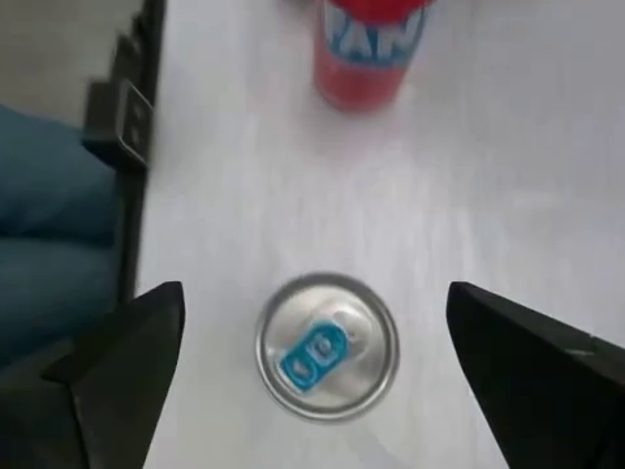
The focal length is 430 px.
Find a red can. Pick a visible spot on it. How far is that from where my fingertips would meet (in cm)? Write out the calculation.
Where the fingertips would meet: pixel (322, 306), depth: about 10.9 cm
Red can: pixel (369, 30), depth: about 21.3 cm
Ahead = object depth - fingertip depth = 21.3 - 10.9 = 10.4 cm
Right of the fingertips: about 3.4 cm
Down from the fingertips: about -12.1 cm
Distance = sqrt(ahead^2 + right^2 + down^2) = sqrt(10.4^2 + 3.4^2 + (-12.1)^2) = 16.3 cm
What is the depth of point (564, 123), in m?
0.297
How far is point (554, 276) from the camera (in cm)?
28.0
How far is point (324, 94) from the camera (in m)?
0.302
